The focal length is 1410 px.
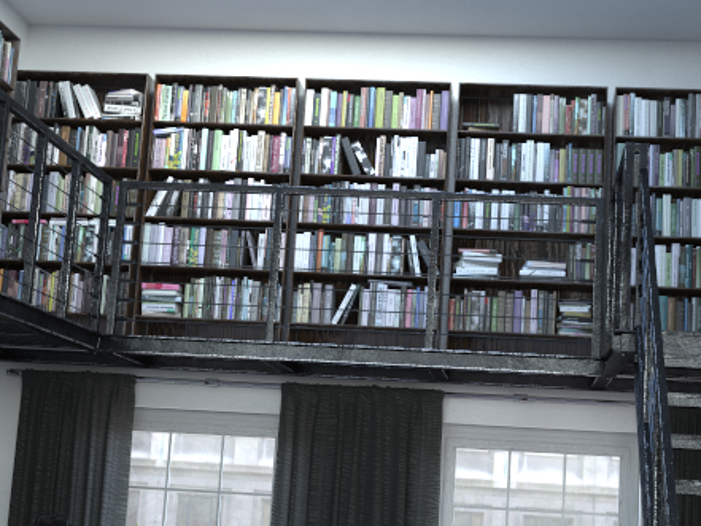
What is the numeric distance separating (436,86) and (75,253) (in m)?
2.31

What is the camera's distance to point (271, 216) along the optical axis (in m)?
8.15

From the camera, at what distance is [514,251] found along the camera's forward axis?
820 cm

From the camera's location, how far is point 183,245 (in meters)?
8.18

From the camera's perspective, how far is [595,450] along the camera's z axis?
8073 mm

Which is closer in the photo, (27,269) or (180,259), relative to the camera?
(27,269)

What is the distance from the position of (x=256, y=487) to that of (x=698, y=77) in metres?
3.55

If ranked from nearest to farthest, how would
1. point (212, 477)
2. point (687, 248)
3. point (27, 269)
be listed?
point (27, 269) → point (687, 248) → point (212, 477)

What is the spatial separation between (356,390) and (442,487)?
758 millimetres

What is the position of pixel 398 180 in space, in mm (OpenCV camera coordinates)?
(277, -477, 8122)

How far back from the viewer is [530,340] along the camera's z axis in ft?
26.6

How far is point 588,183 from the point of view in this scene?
7928 millimetres

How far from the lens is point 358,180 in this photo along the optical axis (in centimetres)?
819

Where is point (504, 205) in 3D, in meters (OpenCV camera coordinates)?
(0.88, -0.33, 8.00)

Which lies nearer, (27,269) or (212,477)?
(27,269)

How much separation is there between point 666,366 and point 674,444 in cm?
50

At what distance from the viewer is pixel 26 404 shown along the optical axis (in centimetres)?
832

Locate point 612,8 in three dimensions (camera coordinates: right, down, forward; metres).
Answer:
(1.47, -1.43, 7.84)

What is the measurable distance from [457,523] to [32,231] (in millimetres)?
3130

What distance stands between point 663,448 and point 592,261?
2672 millimetres

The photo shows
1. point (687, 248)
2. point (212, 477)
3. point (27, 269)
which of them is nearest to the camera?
point (27, 269)

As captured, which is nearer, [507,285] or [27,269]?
[27,269]

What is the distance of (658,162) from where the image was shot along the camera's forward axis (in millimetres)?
7931
